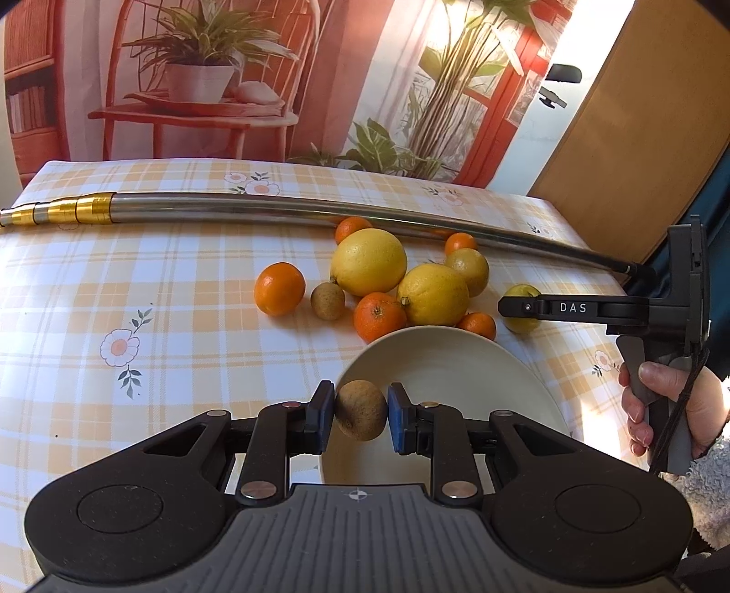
Operator: Please compare the small brown fruit located at (x=362, y=413) and the point at (x=409, y=263) and say which is nearer to the camera.
Robot: small brown fruit located at (x=362, y=413)
Operator: Please compare the cream plate located at (x=456, y=365) and the long metal tube located at (x=320, y=211) and say which is nearer to the camera.
Robot: cream plate
Operator: Please compare the point at (x=211, y=99) and the point at (x=329, y=256) and say which is nearer to the camera.
Robot: point at (x=329, y=256)
Operator: Please compare the point at (x=411, y=463) and the point at (x=239, y=305) and say which is nearer to the camera.
Robot: point at (x=411, y=463)
Operator: Tell me how far into the scene the point at (x=160, y=126) sits, measured from the camera. (Unit: cm)
Robot: 55.0
